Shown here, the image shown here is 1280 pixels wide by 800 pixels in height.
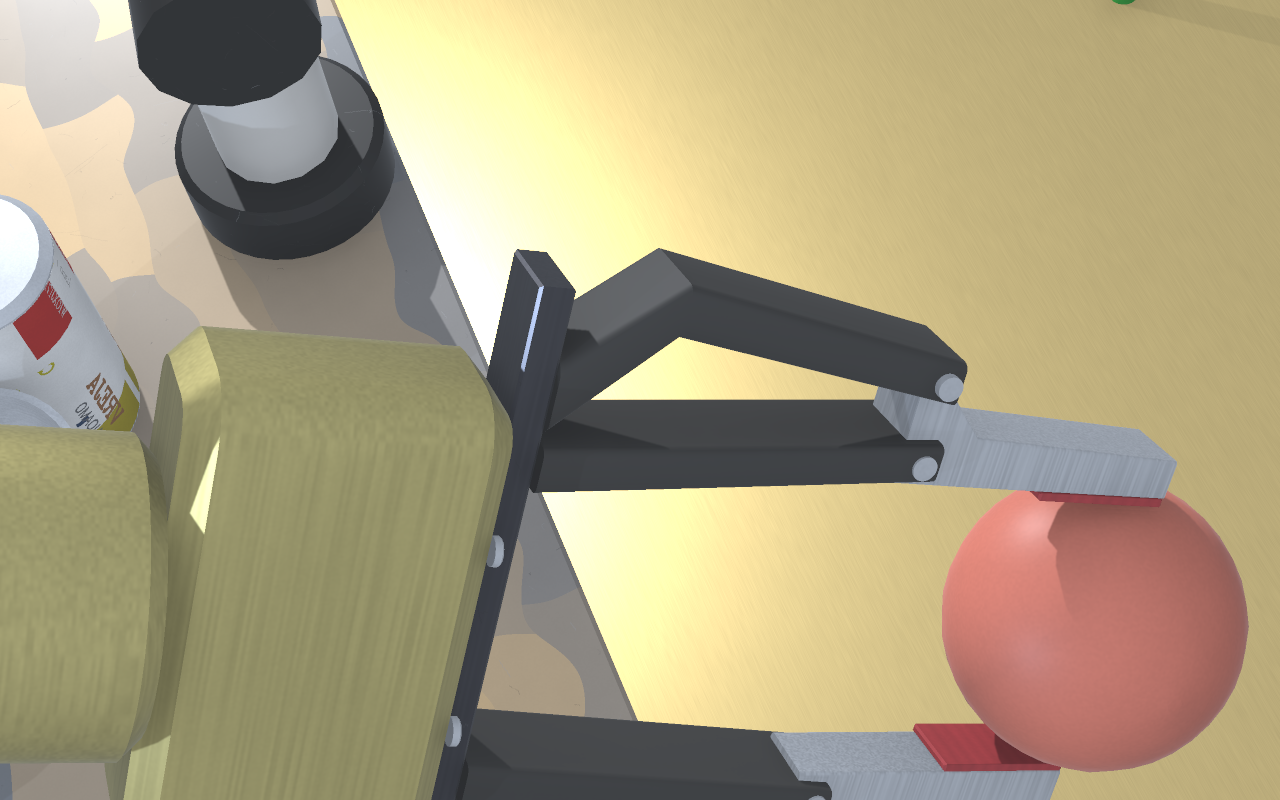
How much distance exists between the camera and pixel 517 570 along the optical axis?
2.634ft

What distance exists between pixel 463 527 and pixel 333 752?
0.143 ft

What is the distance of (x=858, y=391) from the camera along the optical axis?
1.691m

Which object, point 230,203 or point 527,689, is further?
point 230,203

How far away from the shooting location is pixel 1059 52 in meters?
1.847

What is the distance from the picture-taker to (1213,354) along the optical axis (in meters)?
1.685

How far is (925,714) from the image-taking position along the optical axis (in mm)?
1551

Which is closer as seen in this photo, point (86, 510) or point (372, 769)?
point (86, 510)

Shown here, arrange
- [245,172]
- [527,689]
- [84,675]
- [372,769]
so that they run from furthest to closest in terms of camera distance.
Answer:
[245,172]
[527,689]
[372,769]
[84,675]

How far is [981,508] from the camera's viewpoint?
64.22 inches

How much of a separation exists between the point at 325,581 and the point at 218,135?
57.4 centimetres

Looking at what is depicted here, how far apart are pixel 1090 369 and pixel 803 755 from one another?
4.485 ft

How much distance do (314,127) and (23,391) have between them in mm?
168

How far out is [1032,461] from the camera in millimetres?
347

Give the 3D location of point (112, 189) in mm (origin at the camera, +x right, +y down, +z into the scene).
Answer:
(-240, -96, 907)

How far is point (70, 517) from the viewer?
0.928 ft

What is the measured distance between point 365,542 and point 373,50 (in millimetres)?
1657

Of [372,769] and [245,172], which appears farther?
[245,172]

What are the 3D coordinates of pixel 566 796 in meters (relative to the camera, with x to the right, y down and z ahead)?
(-0.013, 0.068, 0.342)

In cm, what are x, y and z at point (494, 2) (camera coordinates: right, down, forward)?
(-14.0, -38.3, 192.1)

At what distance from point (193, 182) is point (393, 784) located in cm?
58.5

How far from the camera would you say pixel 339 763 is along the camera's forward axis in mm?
315

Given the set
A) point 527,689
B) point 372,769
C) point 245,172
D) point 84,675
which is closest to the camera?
point 84,675
